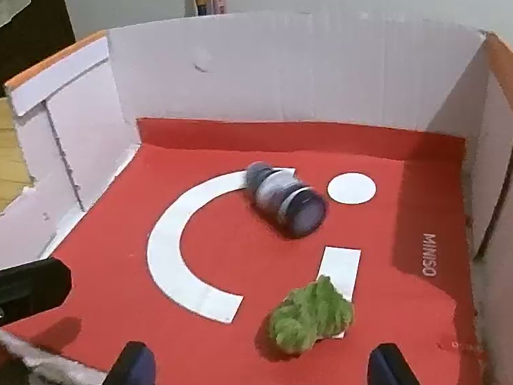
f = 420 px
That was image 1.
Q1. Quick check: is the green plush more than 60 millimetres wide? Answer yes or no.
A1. no

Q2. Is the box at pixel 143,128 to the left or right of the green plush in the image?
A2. left

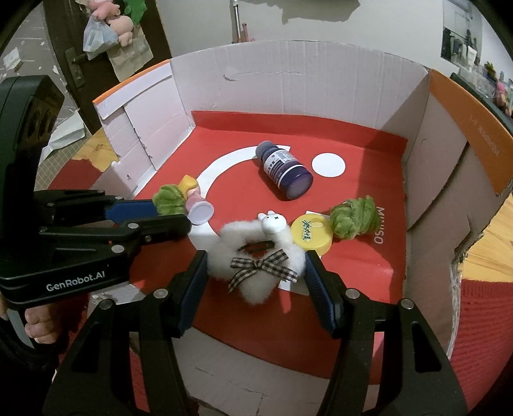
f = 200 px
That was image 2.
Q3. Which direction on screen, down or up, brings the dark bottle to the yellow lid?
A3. down

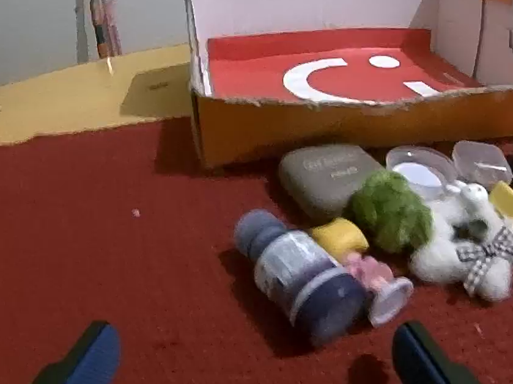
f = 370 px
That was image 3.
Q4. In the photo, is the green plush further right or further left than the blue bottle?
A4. right

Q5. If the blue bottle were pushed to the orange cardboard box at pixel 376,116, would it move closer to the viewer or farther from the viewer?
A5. farther

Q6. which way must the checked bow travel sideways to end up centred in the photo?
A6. left

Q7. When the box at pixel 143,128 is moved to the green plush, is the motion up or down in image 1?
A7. down

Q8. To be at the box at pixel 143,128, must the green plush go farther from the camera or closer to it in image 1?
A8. farther

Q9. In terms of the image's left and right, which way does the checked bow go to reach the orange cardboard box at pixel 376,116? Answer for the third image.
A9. left

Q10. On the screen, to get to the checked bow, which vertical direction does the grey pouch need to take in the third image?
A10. down

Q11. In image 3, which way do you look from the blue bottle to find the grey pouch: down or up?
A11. up

